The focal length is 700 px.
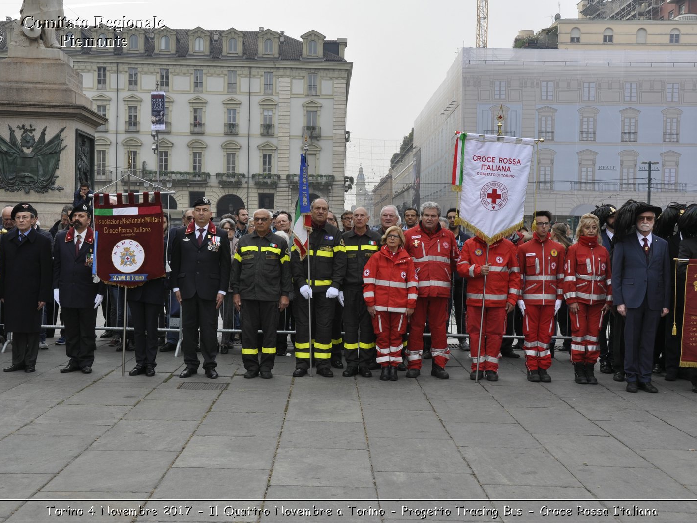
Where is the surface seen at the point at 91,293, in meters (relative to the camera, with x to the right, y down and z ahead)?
(-3.10, 0.39, 8.47)

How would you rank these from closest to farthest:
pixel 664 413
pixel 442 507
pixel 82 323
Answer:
pixel 442 507 < pixel 664 413 < pixel 82 323

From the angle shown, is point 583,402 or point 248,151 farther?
point 248,151

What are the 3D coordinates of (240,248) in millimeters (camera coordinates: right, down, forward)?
(-1295, -160, 8430)

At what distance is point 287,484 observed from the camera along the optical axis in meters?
4.55

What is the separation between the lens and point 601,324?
9.40 metres

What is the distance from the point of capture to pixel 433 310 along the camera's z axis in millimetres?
8697

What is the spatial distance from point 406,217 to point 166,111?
185 ft

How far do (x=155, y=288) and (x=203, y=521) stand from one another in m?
4.67

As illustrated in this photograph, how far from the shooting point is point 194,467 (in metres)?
4.88

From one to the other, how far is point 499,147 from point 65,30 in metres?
9.73

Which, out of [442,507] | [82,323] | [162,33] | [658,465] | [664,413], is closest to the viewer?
[442,507]

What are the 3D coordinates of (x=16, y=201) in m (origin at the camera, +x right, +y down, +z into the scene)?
(-5.93, -1.07, 12.57)

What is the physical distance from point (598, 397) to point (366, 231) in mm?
3352

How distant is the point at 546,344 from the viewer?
27.9 feet

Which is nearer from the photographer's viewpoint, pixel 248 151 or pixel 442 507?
pixel 442 507

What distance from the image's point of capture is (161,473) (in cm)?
474

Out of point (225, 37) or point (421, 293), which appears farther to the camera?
point (225, 37)

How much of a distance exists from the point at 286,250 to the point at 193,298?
4.06ft

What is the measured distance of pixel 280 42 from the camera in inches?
2534

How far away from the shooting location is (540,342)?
8525 millimetres

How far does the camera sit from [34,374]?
26.9 ft

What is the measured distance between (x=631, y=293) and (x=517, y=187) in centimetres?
185
